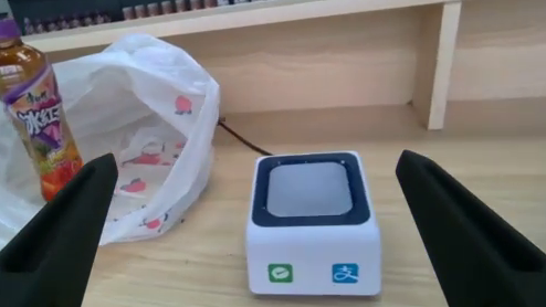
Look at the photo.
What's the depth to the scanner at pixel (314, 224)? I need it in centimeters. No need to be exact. 26
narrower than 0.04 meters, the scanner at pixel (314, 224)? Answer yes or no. no
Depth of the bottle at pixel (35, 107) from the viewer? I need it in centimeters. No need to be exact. 39
